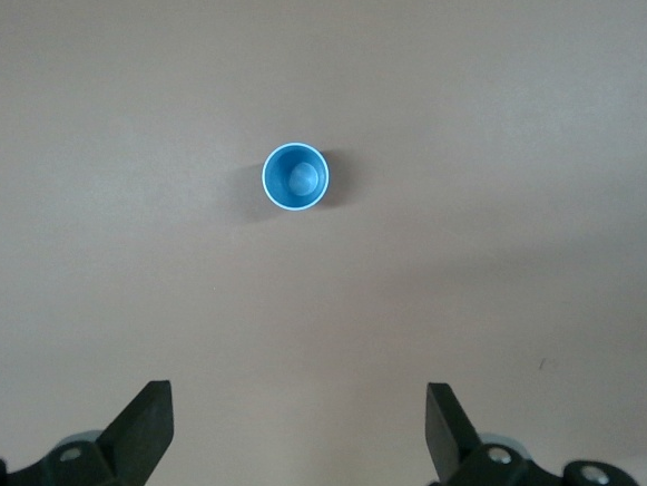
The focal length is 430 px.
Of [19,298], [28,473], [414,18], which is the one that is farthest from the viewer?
[19,298]

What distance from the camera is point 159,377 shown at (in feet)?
2.102

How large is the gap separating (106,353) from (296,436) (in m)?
0.310

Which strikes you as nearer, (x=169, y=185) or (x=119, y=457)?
(x=119, y=457)

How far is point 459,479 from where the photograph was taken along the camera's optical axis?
0.095 meters

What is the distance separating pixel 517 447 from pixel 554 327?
0.631 ft

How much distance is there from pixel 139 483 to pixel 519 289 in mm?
600

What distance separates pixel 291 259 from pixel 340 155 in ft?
0.530

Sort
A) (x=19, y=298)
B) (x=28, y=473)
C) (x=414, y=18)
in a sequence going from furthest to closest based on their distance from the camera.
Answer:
(x=19, y=298), (x=414, y=18), (x=28, y=473)

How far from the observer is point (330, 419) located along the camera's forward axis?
2.120 feet

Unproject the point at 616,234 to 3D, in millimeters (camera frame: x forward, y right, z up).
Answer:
(611, 420, 12)

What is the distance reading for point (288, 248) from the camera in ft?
2.026

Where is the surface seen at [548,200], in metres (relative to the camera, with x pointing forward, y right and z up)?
(0.606, 0.318, 0.061)

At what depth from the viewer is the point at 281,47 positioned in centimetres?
58.7

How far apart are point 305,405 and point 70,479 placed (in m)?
0.581

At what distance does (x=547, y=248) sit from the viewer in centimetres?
61.4

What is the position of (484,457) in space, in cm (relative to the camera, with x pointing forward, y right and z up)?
(10.4, 3.9, -5.2)

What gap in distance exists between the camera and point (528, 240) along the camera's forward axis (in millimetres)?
613

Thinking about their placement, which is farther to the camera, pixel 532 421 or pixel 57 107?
pixel 532 421

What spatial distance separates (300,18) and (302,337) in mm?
444

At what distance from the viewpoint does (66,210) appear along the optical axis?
61.4cm

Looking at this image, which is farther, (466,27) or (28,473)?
(466,27)

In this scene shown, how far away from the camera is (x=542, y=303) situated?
0.624 m
